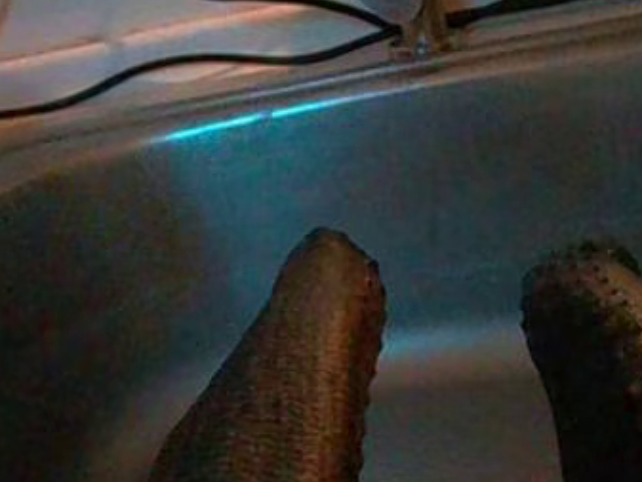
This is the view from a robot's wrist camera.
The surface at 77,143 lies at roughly 43.4cm from the camera.
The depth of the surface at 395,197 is 40.7cm.
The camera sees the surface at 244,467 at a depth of 6.3cm.
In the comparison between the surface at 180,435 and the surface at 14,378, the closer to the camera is the surface at 180,435.
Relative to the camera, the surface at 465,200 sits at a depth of 40.0cm.
